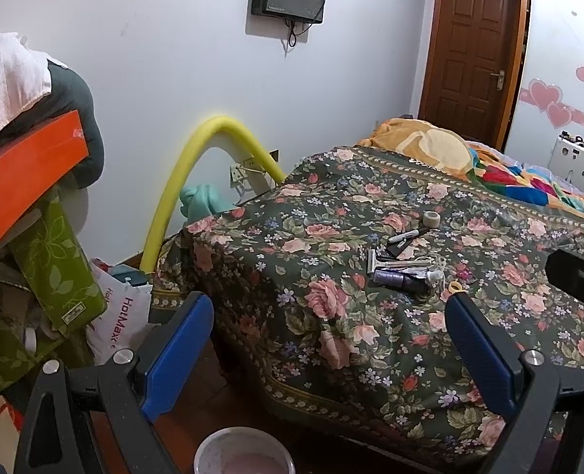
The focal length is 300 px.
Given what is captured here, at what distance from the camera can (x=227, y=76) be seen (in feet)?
3.405

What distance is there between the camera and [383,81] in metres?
2.029

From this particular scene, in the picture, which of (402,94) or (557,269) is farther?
(402,94)

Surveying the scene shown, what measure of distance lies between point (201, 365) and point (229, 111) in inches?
37.72

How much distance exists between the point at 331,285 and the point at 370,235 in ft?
0.483

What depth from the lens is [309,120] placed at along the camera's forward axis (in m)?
1.560

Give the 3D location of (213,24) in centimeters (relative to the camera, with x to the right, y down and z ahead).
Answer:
(-32.4, -77.7, 86.7)

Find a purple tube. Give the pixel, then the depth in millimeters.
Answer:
(401, 277), 423 millimeters

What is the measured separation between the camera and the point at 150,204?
1.028 meters

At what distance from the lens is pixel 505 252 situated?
49.3 cm

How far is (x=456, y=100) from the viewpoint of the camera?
92.92 inches

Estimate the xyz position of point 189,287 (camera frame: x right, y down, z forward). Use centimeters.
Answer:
(-19.9, 9.8, 53.9)

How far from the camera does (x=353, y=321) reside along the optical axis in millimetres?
373

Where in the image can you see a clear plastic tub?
(245,468)

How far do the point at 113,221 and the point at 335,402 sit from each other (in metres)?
0.931

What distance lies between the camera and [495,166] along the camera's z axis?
945mm

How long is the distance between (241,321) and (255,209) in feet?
0.697

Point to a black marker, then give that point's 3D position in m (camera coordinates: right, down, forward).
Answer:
(408, 235), at (0.220, -0.002, 0.531)

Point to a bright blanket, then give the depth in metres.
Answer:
(497, 173), 0.834 metres

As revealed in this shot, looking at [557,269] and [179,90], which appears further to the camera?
[179,90]

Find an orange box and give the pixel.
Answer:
(26, 178)

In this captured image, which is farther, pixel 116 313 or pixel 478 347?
pixel 116 313

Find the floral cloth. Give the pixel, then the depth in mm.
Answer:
(329, 336), 373 mm
